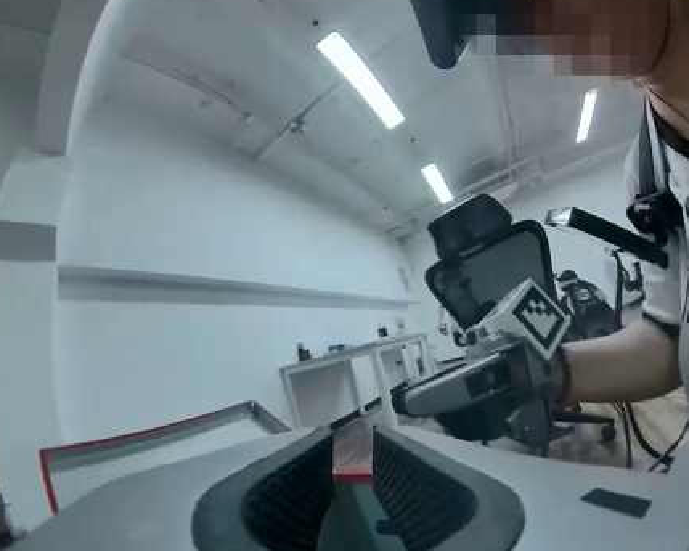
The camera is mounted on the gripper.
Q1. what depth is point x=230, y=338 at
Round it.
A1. ~1.8 meters

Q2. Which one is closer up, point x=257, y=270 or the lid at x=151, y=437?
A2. The lid at x=151, y=437

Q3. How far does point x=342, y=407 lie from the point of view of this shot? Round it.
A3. ~2.3 meters

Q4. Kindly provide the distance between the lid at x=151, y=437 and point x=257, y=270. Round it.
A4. ~1.9 meters

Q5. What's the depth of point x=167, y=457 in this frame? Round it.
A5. ~0.2 meters

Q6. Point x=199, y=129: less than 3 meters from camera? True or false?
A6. True

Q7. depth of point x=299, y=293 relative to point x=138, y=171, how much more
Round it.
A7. ~1.0 meters

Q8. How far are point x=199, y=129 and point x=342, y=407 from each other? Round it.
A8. ~3.2 meters

